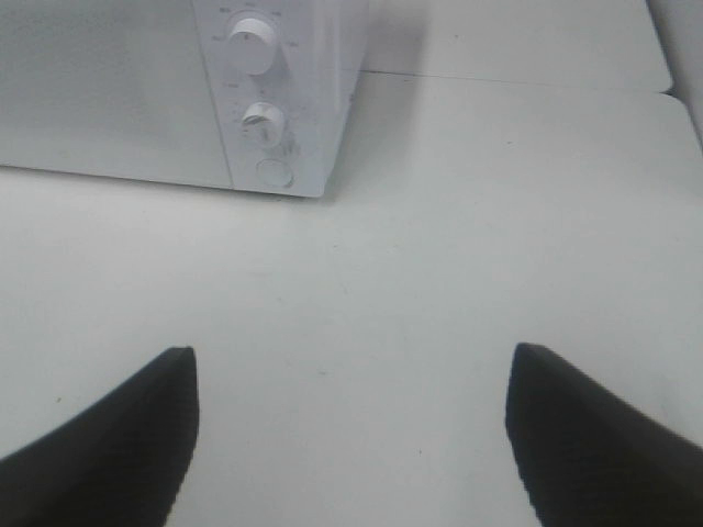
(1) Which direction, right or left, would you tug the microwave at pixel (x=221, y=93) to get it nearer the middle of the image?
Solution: right
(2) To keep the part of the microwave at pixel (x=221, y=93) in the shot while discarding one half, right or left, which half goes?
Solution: right
